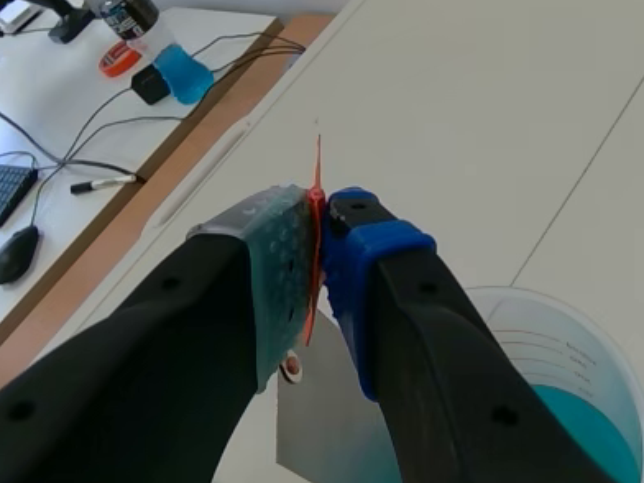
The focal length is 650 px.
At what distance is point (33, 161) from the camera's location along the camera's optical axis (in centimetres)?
116.1

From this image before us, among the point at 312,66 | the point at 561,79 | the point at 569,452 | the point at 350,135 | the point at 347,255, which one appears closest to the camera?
the point at 569,452

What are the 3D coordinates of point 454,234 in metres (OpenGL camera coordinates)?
(0.071, 0.004, -0.342)

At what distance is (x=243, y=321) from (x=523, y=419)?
0.05 m

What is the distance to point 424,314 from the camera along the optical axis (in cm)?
8.4

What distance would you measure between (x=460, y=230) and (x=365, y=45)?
202 millimetres

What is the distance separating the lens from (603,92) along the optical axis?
343 mm

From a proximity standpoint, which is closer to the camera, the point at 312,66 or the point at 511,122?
the point at 511,122

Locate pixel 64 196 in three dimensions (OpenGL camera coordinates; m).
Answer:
(-0.396, 0.071, -1.029)

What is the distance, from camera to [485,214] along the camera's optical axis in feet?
1.11

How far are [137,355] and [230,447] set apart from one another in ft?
0.91

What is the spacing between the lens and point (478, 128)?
37.5 centimetres

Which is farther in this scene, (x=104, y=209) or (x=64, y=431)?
(x=104, y=209)

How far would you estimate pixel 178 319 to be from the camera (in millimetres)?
86

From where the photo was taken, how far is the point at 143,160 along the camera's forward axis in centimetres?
97.6

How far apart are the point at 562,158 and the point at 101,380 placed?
1.011ft

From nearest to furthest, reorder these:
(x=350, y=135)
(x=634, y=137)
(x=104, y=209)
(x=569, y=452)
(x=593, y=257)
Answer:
(x=569, y=452) < (x=593, y=257) < (x=634, y=137) < (x=350, y=135) < (x=104, y=209)

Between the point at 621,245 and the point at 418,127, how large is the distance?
6.17 inches

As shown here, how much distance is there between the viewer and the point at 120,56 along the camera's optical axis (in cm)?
123.7

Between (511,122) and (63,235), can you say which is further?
(63,235)

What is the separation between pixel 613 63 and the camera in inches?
13.80

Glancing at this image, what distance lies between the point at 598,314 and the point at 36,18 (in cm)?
176.5

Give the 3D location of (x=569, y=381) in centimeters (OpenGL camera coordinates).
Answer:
(8.7, -4.9, -22.2)
